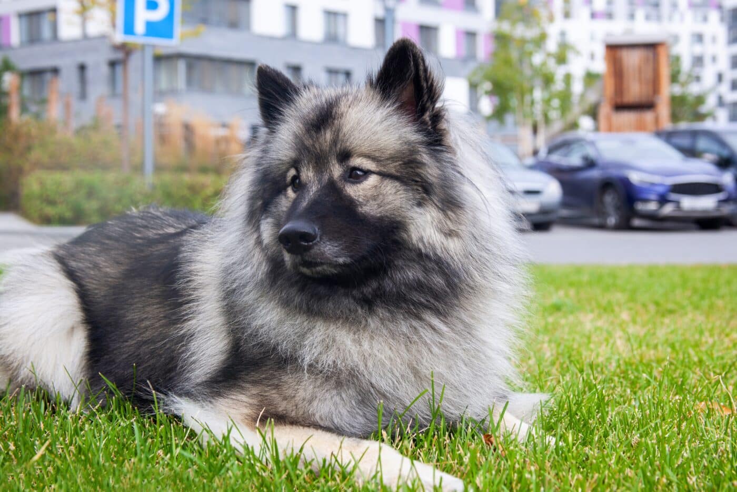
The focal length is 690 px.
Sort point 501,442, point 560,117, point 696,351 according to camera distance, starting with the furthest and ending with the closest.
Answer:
point 560,117 → point 696,351 → point 501,442

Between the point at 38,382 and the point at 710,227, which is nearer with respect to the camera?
the point at 38,382

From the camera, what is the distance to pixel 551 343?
15.1ft

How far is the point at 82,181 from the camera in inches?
479

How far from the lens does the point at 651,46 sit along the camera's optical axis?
1998 cm

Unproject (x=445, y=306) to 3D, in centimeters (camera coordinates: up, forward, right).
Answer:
(-24, 280, 31)

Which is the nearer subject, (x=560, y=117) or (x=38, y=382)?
(x=38, y=382)

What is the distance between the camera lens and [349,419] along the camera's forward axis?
2.56 m

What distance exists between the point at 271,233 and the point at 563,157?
1389 centimetres

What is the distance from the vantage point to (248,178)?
309 centimetres

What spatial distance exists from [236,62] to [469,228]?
3427 cm

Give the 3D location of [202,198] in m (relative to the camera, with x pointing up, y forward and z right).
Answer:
(0.87, 12.64, -3.02)

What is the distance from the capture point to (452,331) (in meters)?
2.80

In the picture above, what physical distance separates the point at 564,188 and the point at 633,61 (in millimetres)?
6977

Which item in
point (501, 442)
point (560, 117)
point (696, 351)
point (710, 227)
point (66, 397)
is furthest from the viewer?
point (560, 117)

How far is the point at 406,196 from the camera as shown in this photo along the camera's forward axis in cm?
271

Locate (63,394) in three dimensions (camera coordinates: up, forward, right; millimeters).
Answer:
(-688, 3215, -1409)

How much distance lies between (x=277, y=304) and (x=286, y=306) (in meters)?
0.04

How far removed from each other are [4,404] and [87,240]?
0.90 m

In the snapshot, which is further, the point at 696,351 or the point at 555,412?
the point at 696,351

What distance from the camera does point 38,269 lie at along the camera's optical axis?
11.3 feet

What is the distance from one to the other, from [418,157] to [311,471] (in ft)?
4.10

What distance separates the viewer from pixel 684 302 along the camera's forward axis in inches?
243
